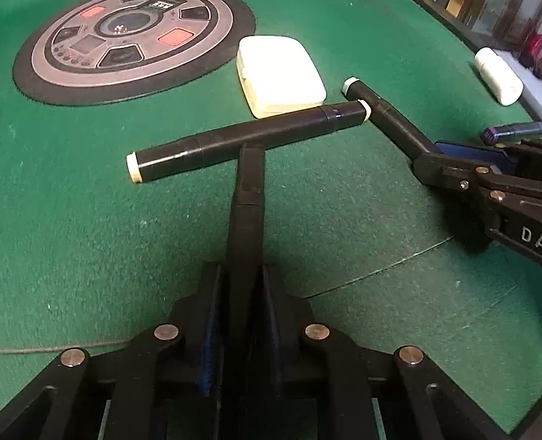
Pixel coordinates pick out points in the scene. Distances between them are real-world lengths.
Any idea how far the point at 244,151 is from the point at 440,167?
110 millimeters
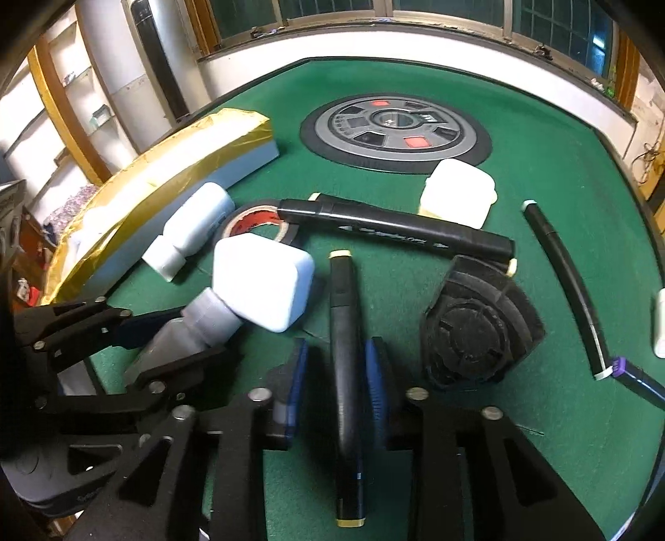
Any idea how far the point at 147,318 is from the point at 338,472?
127 millimeters
